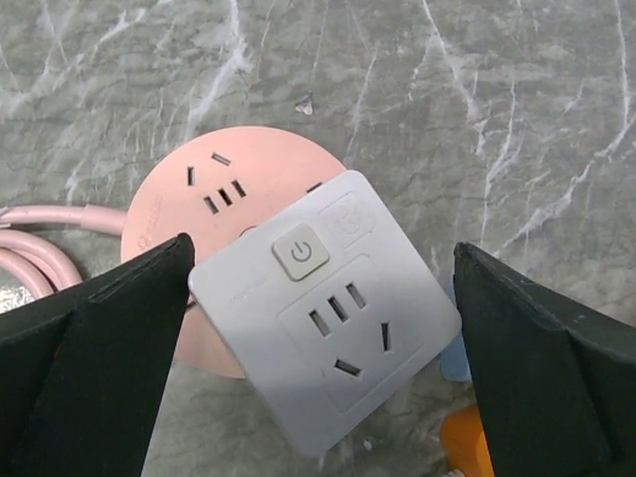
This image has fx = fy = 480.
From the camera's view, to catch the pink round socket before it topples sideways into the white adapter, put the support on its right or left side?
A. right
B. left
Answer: A
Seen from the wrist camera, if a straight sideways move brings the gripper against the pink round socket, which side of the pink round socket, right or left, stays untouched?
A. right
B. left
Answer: B
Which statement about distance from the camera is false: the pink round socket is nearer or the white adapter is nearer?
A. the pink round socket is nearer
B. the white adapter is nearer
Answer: A
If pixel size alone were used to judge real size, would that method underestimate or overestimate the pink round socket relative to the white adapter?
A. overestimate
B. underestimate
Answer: B
